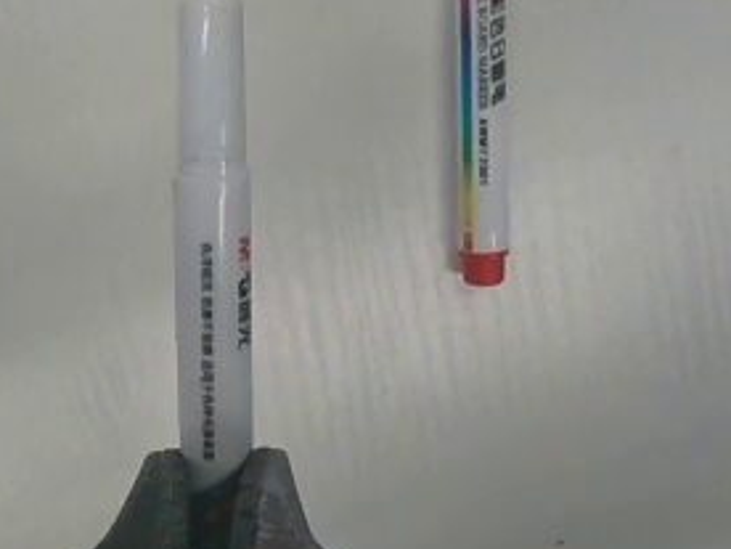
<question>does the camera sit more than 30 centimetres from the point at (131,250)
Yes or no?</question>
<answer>No.</answer>
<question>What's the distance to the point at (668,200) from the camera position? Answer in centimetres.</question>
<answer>Around 23.8 centimetres.</answer>
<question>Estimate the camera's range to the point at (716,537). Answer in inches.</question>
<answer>Depth: 10.5 inches.</answer>
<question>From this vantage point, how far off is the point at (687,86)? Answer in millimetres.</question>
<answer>I'd estimate 232 millimetres.</answer>
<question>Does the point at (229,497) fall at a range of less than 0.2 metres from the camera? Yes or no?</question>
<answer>Yes.</answer>
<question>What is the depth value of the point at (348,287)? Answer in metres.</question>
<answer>I'd estimate 0.221 metres.</answer>
